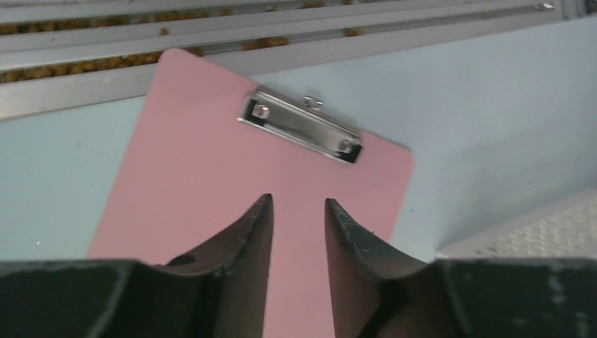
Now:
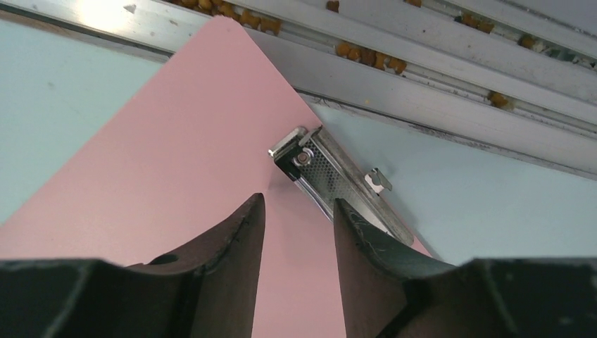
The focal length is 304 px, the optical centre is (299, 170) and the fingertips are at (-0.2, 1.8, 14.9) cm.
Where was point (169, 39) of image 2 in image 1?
[139, 87]
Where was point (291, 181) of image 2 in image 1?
[260, 127]
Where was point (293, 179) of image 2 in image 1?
[261, 125]
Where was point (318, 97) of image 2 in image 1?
[250, 73]
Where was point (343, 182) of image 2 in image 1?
[294, 115]
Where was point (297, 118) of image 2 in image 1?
[244, 89]
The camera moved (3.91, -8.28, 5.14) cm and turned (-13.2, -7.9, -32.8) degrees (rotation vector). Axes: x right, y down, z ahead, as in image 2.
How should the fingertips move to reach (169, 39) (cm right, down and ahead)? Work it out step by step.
In image 1: (139, 87)
Lens distortion: small
Without the rotation = (139, 87) rotated by (13.2, 7.9, 32.8) degrees = (265, -55)
Parallax in x = 265 − 169 = 96 px
Pixels from centre = 265 − 299 = -34 px
Depth = (focal length × move right − pixels from centre × move ahead) ÷ parallax = (304 × 3.91 − (-34) × 5.14) ÷ 96 = (1188.64 − (-174.76)) ÷ 96 = 1363.4 ÷ 96 = 14.2 cm
Right of the camera ≈ -6.2 cm
Down from the camera ≈ -6.2 cm
From the fingertips = (right, down, depth) − fingertips = (-6.2, -6.2, 14.2) − (-0.2, 1.8, 14.9) = (-6.0, -8.0, -0.7) cm
Between the fingers? no
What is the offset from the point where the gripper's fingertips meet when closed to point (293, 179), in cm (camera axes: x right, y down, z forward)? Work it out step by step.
In image 1: (261, 125)
Lens distortion: small
Without the rotation = (261, 125) rotated by (13.2, 7.9, 32.8) degrees = (353, 51)
Parallax in y = 51 − 179 = -128 px
Pixels from centre = 51 − 170 = -119 px
Depth = (focal length × move down − pixels from centre × move ahead) ÷ parallax = (304 × (-8.28) − (-119) × 5.14) ÷ (-128) = (-2517.12 − (-611.66)) ÷ (-128) = -1905.46 ÷ (-128) = 14.9 cm
Right of the camera = (x − centre x) × depth ÷ focal length = (293 − 299) × 14.9 ÷ 304 = -0.3 cm
Down from the camera = (y − centre y) × depth ÷ focal length = (179 − 170) × 14.9 ÷ 304 = 0.4 cm
From the fingertips = (right, down, depth) − fingertips = (-0.3, 0.4, 14.9) − (-0.2, 1.8, 14.9) = (-0.1, -1.4, 0.0) cm
Between the fingers? maybe
